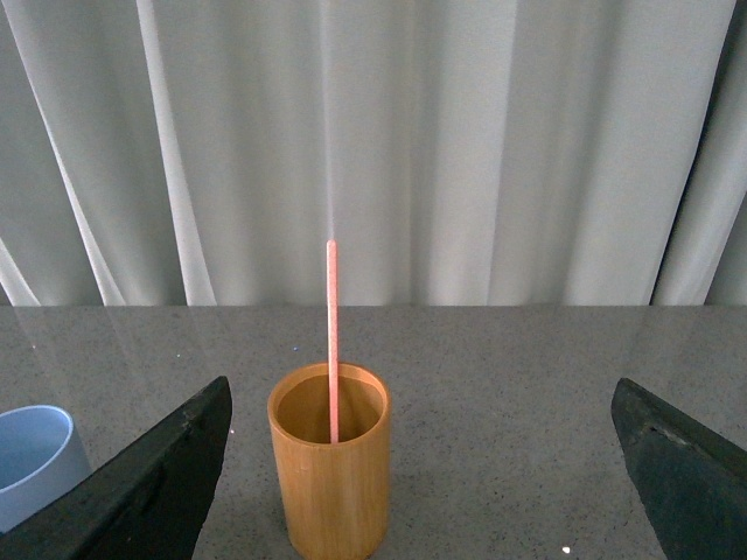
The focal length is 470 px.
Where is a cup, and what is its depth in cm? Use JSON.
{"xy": [333, 483], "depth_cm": 29.3}
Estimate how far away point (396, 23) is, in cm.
48.9
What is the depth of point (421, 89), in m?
0.535
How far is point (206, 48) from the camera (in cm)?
48.8
